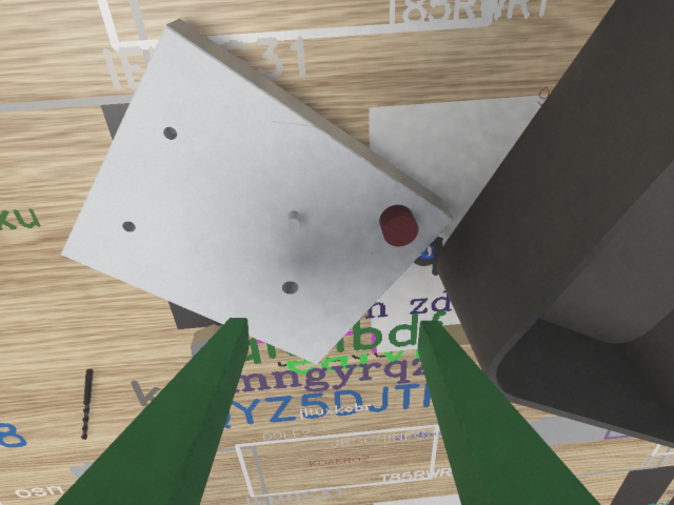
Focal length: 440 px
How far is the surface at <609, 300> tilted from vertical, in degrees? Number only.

90

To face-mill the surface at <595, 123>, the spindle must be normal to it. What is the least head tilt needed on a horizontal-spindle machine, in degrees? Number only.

0

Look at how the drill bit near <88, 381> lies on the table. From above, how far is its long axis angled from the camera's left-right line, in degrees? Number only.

70

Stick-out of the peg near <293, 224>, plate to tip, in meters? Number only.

0.006

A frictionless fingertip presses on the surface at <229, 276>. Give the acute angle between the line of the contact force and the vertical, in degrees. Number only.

0

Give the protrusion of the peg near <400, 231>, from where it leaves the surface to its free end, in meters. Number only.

0.009

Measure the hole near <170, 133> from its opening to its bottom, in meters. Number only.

0.006

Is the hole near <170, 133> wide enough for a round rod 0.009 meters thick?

No.

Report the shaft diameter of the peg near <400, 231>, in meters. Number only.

0.013

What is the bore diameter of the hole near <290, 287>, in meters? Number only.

0.007

